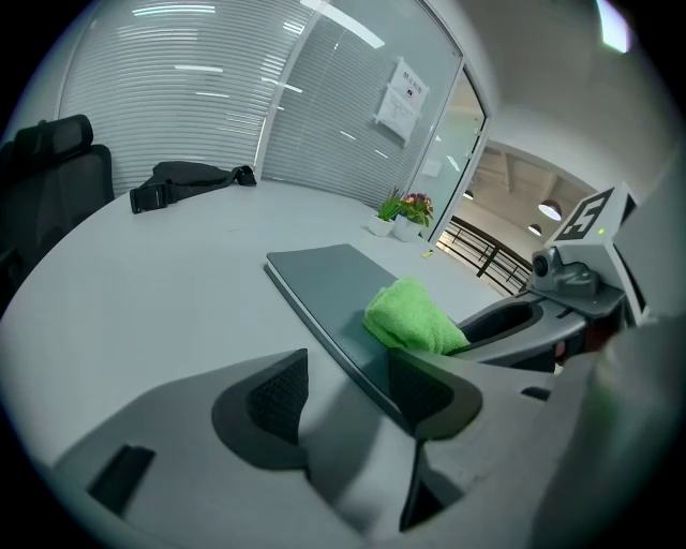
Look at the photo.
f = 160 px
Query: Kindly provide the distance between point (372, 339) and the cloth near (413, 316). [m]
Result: ~0.04m
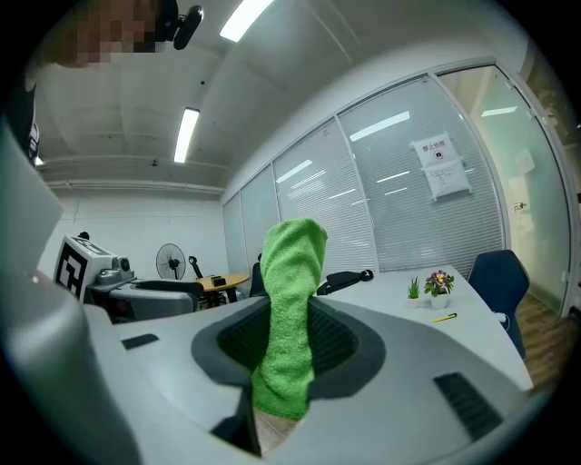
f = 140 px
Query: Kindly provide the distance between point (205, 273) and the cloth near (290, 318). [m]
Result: ~3.60m
